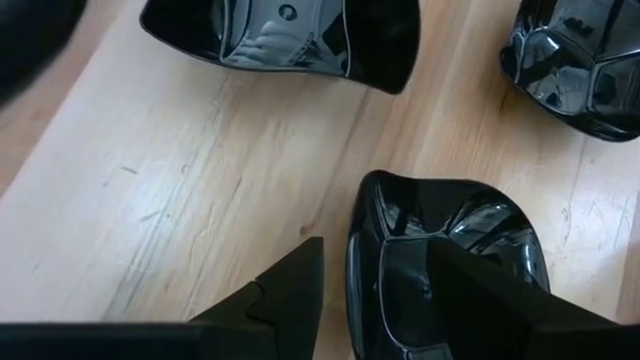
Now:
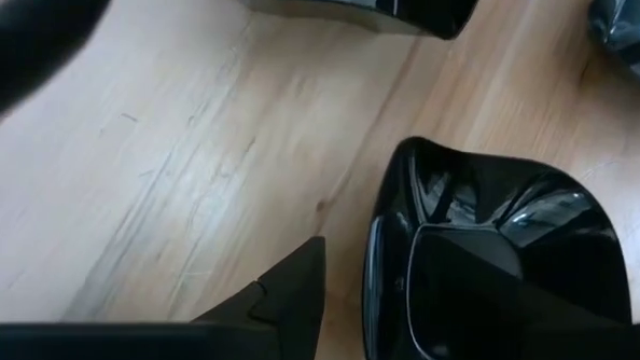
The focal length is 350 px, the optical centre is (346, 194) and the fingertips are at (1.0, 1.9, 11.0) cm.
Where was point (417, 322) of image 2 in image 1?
[390, 318]
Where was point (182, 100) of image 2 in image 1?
[174, 151]
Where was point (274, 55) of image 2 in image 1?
[250, 107]
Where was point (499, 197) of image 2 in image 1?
[445, 212]
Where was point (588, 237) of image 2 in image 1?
[509, 238]
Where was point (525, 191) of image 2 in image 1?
[461, 207]
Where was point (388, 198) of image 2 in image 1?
[360, 219]
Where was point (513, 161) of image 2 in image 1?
[452, 182]
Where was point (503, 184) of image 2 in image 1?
[446, 202]
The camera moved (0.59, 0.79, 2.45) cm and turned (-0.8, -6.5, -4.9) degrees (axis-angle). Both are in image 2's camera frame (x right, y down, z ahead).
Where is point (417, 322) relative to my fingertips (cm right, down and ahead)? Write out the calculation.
Match in image 1: (390, 318)
Lens distortion: small
With the camera's turn undone = (390, 318) rotated by (0.8, 6.5, 4.9) degrees = (420, 320)
Shift in x = 420 - 417 = 3 px, too small to triangulate
Depth by eye ~ 9.4 cm
Right of the camera = (x - centre x) * depth / focal length = (417 - 346) * 9.4 / 350 = 1.9 cm
Down from the camera = (y - centre y) * depth / focal length = (322 - 194) * 9.4 / 350 = 3.4 cm
Offset = (right, down, depth) - fingertips = (1.9, 3.4, 9.4) - (1.0, 1.9, 11.0) = (0.9, 1.5, -1.6) cm
Between the fingers? yes
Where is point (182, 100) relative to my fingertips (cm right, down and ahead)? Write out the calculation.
Match in image 1: (174, 151)
Lens distortion: small
With the camera's turn undone = (174, 151) rotated by (0.8, 6.5, 4.9) degrees = (225, 136)
Shift in x = 225 - 182 = 43 px
Pixels from centre = 225 - 346 = -121 px
Depth = (focal length * move right - pixels from centre * move ahead) / shift = (350 * 0.59 - (-121) * 2.45) / 43 = (206.5 - (-296.45)) / 43 = 502.95 / 43 = 11.7 cm
Right of the camera = (x - centre x) * depth / focal length = (182 - 346) * 11.7 / 350 = -5.5 cm
Down from the camera = (y - centre y) * depth / focal length = (100 - 194) * 11.7 / 350 = -3.1 cm
Offset = (right, down, depth) - fingertips = (-5.5, -3.1, 11.7) - (1.0, 1.9, 11.0) = (-6.5, -5.0, 0.7) cm
Between the fingers? no
